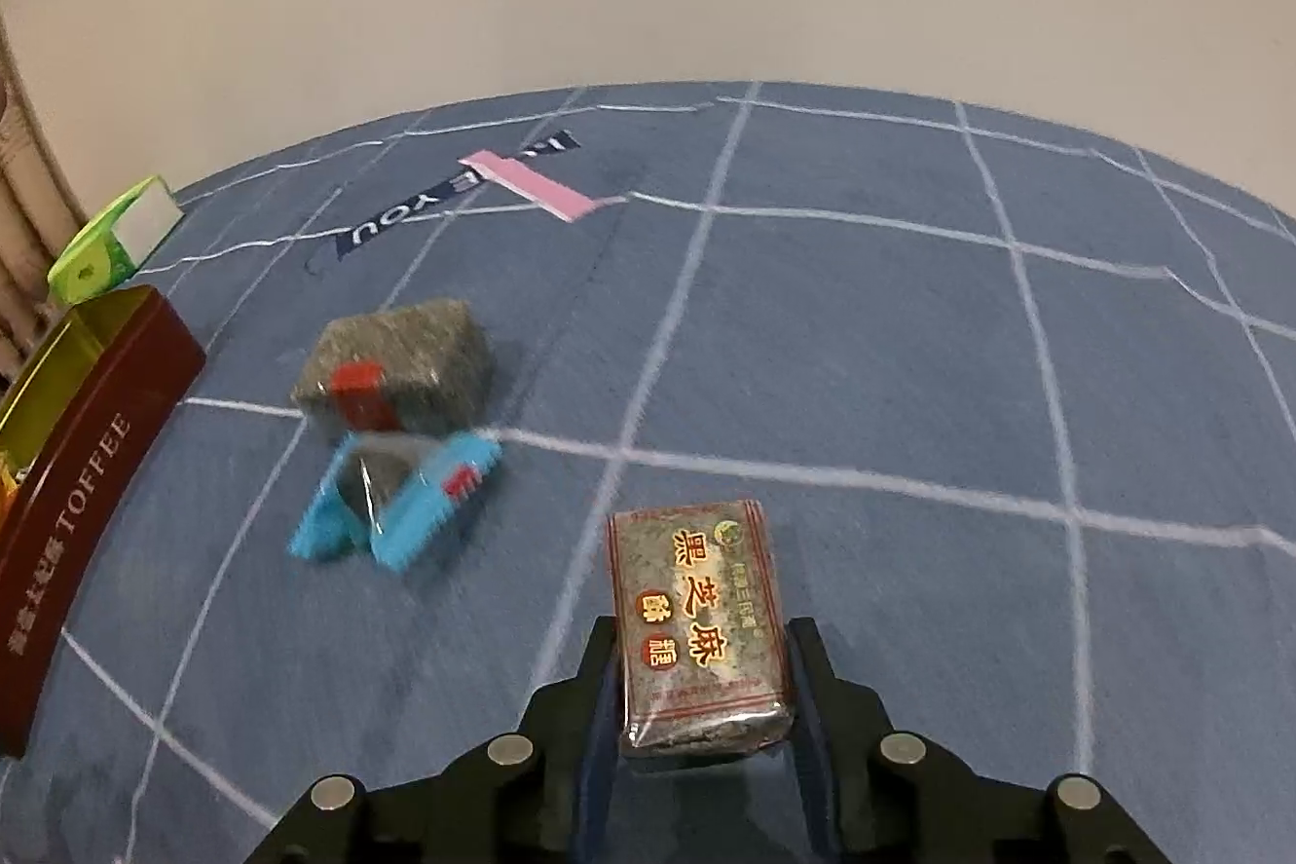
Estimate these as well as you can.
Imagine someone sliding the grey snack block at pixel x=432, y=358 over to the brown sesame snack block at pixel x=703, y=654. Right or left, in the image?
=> right
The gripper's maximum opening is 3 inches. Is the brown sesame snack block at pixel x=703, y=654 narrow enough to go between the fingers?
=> yep
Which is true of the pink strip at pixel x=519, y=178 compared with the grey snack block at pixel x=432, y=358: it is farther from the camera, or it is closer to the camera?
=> farther
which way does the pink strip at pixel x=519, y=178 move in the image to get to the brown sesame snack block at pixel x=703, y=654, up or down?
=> down
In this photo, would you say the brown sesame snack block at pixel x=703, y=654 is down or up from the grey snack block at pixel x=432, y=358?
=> down
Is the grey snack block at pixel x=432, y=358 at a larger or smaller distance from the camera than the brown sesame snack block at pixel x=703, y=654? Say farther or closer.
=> farther
